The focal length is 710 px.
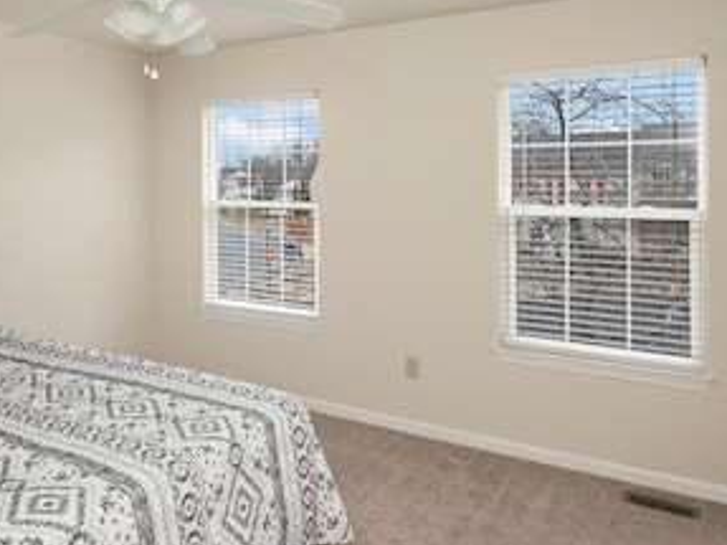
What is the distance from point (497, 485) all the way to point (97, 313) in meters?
2.68

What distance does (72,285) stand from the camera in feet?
14.4

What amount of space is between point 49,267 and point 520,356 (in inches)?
111

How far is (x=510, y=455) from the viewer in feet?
13.4

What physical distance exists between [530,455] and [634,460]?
480mm

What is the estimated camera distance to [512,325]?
161 inches

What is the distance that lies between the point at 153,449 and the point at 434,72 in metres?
2.76

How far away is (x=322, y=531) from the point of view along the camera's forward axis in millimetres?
2635

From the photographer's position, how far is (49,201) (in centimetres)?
416

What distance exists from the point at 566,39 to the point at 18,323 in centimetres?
341

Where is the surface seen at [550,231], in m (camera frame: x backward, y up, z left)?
(-3.96, 0.22, -0.93)

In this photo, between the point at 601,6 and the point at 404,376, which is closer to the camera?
the point at 601,6

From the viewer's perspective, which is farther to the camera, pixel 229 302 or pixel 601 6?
pixel 229 302

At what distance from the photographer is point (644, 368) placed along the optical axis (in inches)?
149

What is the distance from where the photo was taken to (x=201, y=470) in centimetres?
211

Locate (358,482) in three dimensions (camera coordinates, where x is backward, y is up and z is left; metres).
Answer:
(-3.57, -1.01, 0.06)

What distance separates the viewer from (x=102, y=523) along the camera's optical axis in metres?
1.75

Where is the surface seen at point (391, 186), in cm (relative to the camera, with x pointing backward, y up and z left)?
(-424, 51, -13)

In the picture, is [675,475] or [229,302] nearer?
[675,475]

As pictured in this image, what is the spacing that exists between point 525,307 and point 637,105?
1.15 metres

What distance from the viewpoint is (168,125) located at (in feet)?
16.0
